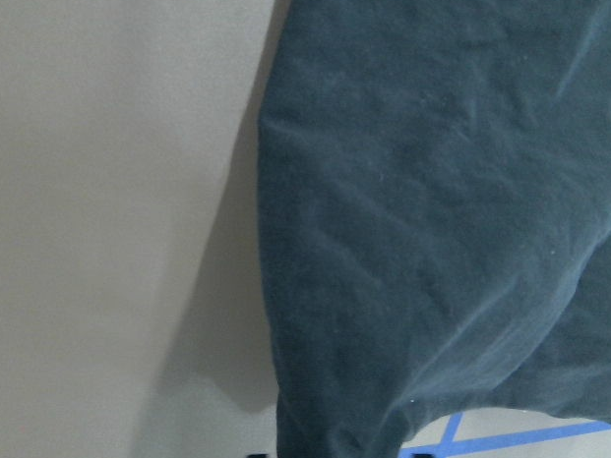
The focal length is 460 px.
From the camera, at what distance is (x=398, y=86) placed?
16.5 cm

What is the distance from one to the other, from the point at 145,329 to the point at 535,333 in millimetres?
156

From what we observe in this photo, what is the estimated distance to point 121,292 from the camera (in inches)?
5.76

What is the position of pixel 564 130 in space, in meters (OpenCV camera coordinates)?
(0.113, -0.043, 0.198)

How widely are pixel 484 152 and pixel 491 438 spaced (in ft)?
0.630

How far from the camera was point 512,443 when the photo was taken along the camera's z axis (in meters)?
0.290

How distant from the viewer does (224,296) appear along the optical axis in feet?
0.538

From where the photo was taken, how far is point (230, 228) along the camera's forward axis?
15.7 centimetres

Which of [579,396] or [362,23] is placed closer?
[362,23]

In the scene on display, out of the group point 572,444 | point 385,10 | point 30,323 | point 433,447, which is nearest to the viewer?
point 30,323

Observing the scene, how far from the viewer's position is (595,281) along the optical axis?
0.776ft

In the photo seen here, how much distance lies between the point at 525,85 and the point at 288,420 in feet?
0.529

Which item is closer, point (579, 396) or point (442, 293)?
point (442, 293)

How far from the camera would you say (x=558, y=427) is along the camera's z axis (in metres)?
0.313

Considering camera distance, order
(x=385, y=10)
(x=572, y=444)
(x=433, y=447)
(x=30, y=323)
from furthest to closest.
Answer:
(x=572, y=444), (x=433, y=447), (x=385, y=10), (x=30, y=323)

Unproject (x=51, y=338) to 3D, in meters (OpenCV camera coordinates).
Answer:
(-0.078, 0.034, 0.141)

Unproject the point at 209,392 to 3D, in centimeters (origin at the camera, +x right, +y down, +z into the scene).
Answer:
(-3.6, 6.2, 17.3)

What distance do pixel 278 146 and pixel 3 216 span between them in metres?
0.081

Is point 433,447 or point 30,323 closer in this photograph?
point 30,323

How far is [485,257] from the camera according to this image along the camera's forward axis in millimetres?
160

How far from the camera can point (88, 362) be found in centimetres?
14.8

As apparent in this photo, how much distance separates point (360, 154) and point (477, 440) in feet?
0.678
